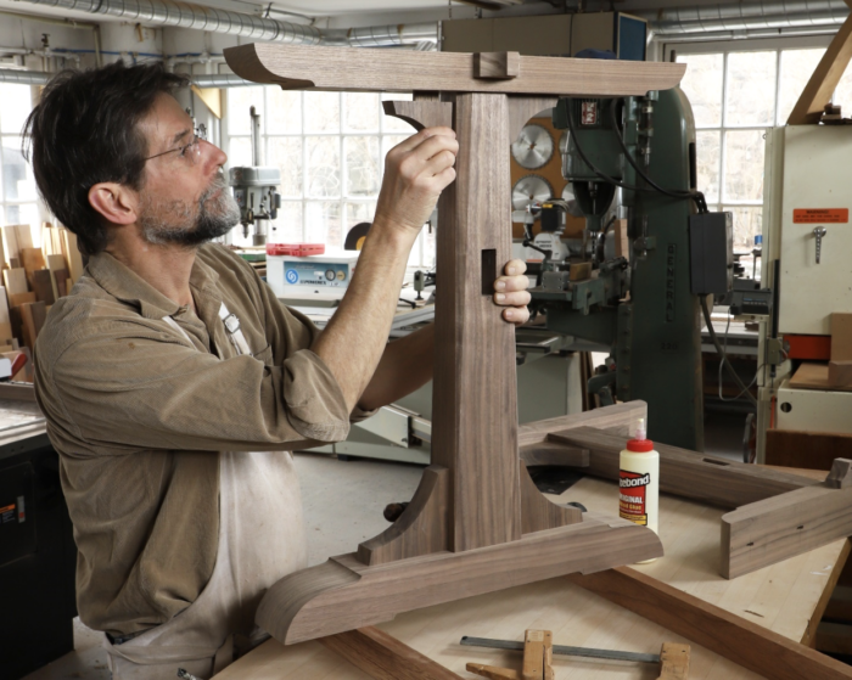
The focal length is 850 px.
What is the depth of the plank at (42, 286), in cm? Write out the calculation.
Endpoints: (40, 269), (47, 305)
True size ≈ 29.5 cm
Apparent size = √((47 - 40)² + (305 - 269)²) = 37 px
Depth = focal length × true size / apparent size = 850 × 29.5 / 37 = 677.7 cm
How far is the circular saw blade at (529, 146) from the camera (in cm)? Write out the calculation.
Endpoints: (532, 123), (532, 169)
True size ≈ 31.1 cm
Apparent size = 169 - 123 = 46 px
Depth = focal length × true size / apparent size = 850 × 31.1 / 46 = 574.7 cm
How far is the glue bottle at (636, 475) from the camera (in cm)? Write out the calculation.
Endpoints: (639, 418), (639, 524)
True size ≈ 15.7 cm
Apparent size = 524 - 418 = 106 px
Depth = focal length × true size / apparent size = 850 × 15.7 / 106 = 125.9 cm
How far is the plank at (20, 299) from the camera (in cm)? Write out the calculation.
Endpoints: (8, 300), (36, 298)
True size ≈ 21.7 cm
Apparent size = √((36 - 8)² + (300 - 298)²) = 28 px
Depth = focal length × true size / apparent size = 850 × 21.7 / 28 = 658.8 cm
